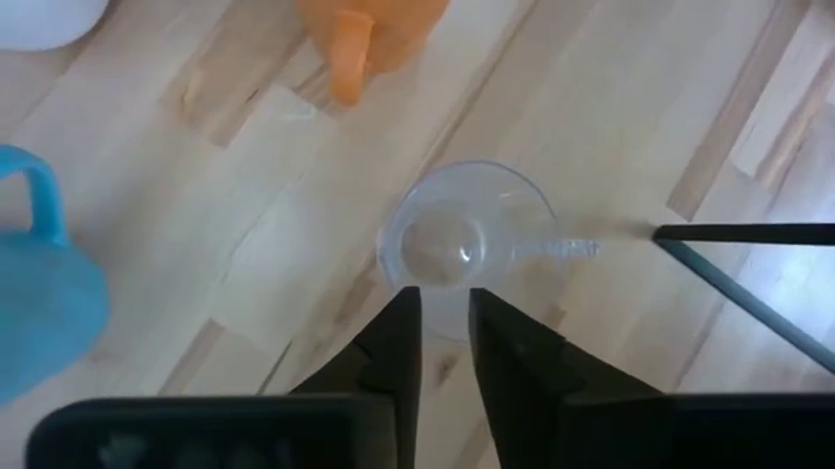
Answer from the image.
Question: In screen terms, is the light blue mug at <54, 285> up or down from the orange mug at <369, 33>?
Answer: Down.

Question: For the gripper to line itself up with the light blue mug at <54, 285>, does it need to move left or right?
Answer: Left.

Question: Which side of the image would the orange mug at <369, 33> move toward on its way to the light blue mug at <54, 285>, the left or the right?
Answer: Left.

